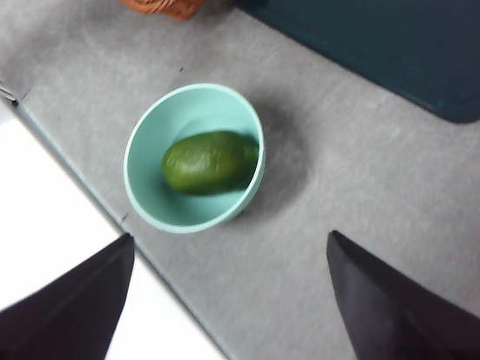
**is the teal bowl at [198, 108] more right than the gripper fingers
Write 1 for yes and 0 for no.**
0

**How far does the hand have to reach forward to get level with the teal bowl?**
Approx. 23.3cm.

